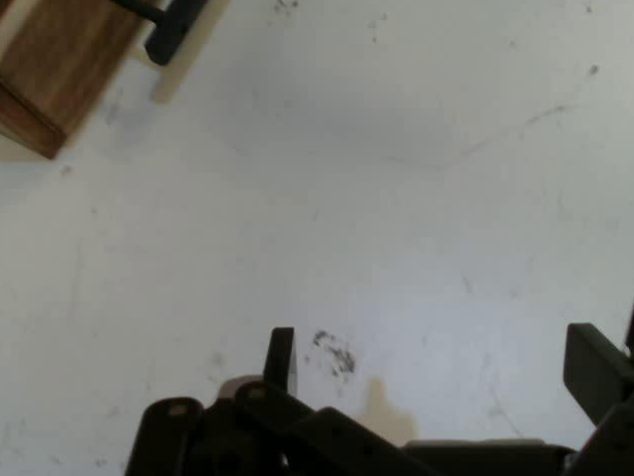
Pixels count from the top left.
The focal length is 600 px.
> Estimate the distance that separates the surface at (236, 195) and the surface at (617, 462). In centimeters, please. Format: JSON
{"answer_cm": 36.9}
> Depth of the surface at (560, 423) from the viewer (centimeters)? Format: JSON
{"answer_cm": 40.9}
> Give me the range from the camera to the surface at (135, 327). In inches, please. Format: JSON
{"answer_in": 16.8}
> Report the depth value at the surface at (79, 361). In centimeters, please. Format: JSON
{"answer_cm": 42.2}
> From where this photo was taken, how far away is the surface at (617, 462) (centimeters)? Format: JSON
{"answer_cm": 9.9}
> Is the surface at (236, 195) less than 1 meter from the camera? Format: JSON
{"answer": true}
